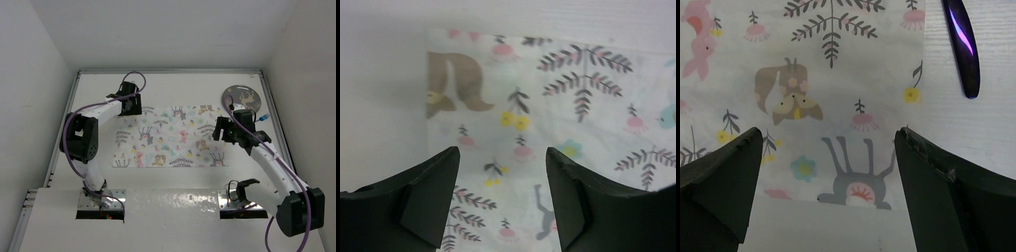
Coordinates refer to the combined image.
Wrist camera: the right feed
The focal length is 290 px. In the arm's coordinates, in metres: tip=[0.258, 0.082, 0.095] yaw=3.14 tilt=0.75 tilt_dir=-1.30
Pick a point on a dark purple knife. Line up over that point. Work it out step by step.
Dark purple knife: at (955, 8)
Going straight down, the gripper lands at: (858, 100)
Gap right in the picture ~ 0.077 m
Gap up in the picture ~ 0.076 m
Picture right, in the arm's axes = (cos(yaw), sin(yaw)) = (cos(3.14), sin(3.14)) = (-1.000, 0.002)
Picture up, in the arm's axes = (-sin(yaw), cos(yaw)) = (-0.002, -1.000)
Move = gap right * picture right + gap up * picture up = 0.077 * (-1.000, 0.002) + 0.076 * (-0.002, -1.000) = (-0.077, -0.076) m
Goal = tip + move = (0.258, 0.082) + (-0.077, -0.076) = (0.181, 0.006) m
Length of the move = sqrt((-0.077)**2 + (-0.076)**2) = 0.108 m
Lined up already (within 0.02 m)? 0.108 >= 0.02, so no
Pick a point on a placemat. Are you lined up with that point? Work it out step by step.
Placemat: at (814, 22)
Going straight down, the gripper lands at: (858, 100)
Gap right in the picture ~ -0.038 m
Gap up in the picture ~ 0.069 m
Picture right, in the arm's axes = (cos(yaw), sin(yaw)) = (cos(3.14), sin(3.14)) = (-1.000, 0.002)
Picture up, in the arm's axes = (-sin(yaw), cos(yaw)) = (-0.002, -1.000)
Move = gap right * picture right + gap up * picture up = -0.038 * (-1.000, 0.002) + 0.069 * (-0.002, -1.000) = (0.038, -0.069) m
Goal = tip + move = (0.258, 0.082) + (0.038, -0.069) = (0.296, 0.013) m
Length of the move = sqrt(0.038**2 + (-0.069)**2) = 0.079 m
Lined up (within 0.02 m)? 0.079 >= 0.02, so no
